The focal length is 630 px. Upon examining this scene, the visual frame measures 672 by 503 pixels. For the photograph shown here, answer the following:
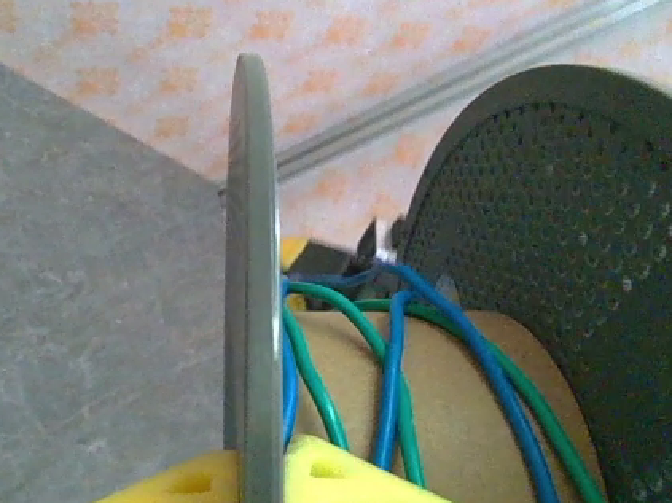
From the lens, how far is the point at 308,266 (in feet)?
1.387

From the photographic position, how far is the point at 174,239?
0.762 m

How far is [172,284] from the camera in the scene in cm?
71.8

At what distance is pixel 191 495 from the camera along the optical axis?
0.242ft

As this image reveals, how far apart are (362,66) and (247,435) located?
78.8 cm

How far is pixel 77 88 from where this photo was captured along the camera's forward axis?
654mm

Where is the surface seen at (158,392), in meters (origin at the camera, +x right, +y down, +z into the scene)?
(-0.178, 0.142, 0.615)

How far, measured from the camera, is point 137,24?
603mm

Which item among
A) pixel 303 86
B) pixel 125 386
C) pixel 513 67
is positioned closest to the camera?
pixel 125 386

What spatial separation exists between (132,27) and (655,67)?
0.635 m

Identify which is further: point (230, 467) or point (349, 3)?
point (349, 3)

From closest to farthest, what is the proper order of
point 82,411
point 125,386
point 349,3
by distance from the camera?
1. point 82,411
2. point 125,386
3. point 349,3

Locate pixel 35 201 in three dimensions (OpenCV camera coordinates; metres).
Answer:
(-0.275, -0.046, 0.546)

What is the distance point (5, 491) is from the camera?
40.9 cm

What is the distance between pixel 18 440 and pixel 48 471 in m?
0.036

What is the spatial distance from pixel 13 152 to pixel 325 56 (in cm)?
38.5

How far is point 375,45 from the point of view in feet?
2.534

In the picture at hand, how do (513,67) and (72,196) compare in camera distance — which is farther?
(513,67)

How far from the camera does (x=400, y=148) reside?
91.5cm

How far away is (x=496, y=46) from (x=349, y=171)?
259 millimetres

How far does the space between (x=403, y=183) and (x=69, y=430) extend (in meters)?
0.577

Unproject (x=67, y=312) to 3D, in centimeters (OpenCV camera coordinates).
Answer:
(-23.8, 5.5, 53.4)

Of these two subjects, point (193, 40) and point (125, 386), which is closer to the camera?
point (125, 386)
